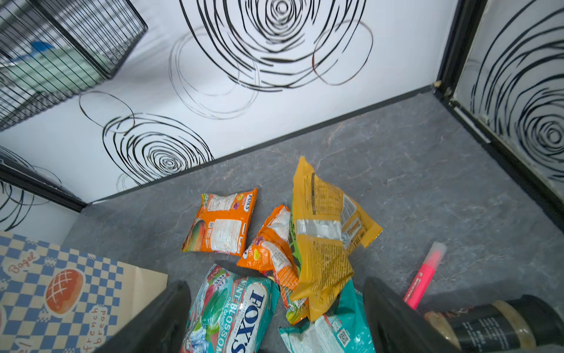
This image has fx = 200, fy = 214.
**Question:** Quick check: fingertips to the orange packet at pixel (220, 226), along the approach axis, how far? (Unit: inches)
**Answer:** 9.8 inches

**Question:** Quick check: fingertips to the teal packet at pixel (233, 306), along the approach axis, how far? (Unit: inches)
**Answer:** 4.6 inches

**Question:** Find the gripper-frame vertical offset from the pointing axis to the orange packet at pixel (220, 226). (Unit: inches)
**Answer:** down by 6.9 inches

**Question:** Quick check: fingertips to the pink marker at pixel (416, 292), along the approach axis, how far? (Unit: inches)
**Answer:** 3.9 inches

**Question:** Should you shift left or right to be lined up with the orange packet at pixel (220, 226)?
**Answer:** left

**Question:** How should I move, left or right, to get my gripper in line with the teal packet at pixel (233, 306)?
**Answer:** left

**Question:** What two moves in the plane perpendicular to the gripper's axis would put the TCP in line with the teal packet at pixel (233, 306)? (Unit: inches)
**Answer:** left by 2.3 inches, then down by 8.1 inches

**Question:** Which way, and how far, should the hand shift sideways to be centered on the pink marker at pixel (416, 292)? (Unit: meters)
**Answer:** right by 0.182 meters

